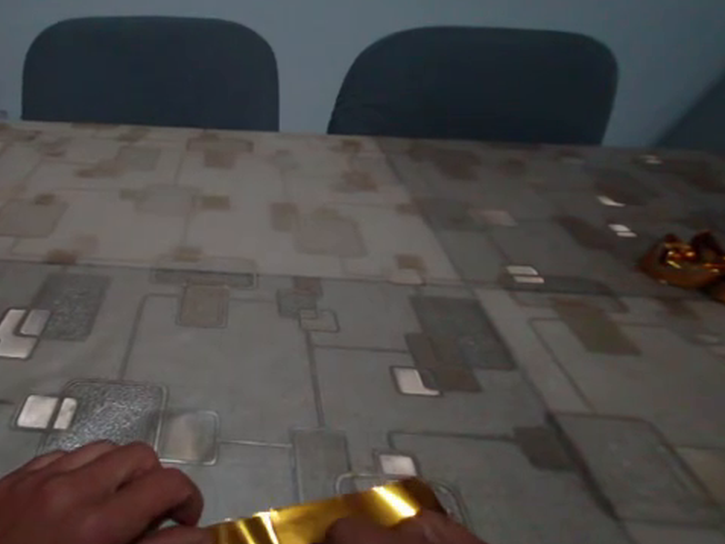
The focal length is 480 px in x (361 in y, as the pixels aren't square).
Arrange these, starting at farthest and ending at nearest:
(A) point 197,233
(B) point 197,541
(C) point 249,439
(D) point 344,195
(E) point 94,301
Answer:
(D) point 344,195 > (A) point 197,233 > (E) point 94,301 > (C) point 249,439 > (B) point 197,541

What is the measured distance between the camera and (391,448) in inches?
12.11

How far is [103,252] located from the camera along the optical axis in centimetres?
38.4

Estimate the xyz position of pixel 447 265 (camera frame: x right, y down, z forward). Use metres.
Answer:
(0.070, -0.009, 0.489)

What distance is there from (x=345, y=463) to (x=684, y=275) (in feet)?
1.284

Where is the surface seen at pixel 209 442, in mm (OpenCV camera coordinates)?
(-87, 132, 270)

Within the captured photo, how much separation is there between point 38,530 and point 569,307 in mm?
431

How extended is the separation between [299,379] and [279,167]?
0.388 meters

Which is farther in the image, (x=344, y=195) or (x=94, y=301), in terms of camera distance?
(x=344, y=195)

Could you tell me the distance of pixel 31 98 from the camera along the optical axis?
23.76 inches

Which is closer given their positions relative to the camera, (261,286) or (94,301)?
(94,301)

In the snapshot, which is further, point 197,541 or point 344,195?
point 344,195

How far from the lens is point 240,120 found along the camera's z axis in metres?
0.741

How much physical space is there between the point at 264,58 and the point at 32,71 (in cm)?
36.1

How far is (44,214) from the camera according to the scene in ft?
1.345

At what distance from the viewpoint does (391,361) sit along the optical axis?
1.203 ft

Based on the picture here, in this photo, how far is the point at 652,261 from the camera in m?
0.546

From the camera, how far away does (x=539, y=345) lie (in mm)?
422

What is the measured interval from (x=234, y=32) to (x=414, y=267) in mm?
573

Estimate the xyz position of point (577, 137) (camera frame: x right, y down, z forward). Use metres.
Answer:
(0.295, -0.267, 0.845)

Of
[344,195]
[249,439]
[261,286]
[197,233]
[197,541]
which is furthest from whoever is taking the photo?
[344,195]

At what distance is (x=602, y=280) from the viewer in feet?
1.723

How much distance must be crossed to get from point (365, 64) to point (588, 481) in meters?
0.698
